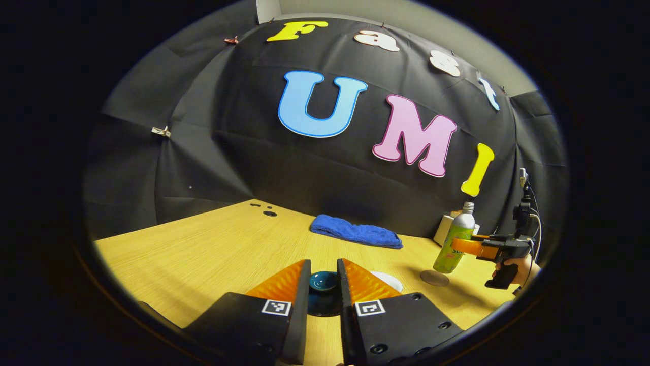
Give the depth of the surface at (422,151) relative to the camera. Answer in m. 0.555 meters
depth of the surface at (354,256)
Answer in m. 0.384 meters
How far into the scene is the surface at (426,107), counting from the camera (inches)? 20.5 inches
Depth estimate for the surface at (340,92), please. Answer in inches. 21.0 inches
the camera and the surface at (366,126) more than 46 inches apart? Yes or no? No
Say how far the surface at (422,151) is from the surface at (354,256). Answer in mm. 515 millimeters
